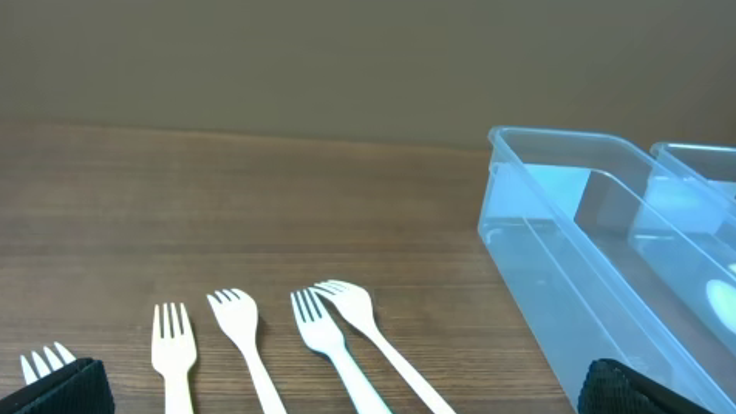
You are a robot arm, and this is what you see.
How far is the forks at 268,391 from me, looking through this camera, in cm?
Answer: 29.1 centimetres
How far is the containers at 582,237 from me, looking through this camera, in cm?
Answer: 30.1 centimetres
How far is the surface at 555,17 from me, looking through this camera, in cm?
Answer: 58.3 centimetres
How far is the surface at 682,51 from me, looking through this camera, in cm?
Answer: 62.2 centimetres
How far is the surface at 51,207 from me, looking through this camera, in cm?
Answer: 42.7 centimetres
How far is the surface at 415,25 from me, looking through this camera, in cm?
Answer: 57.1 centimetres
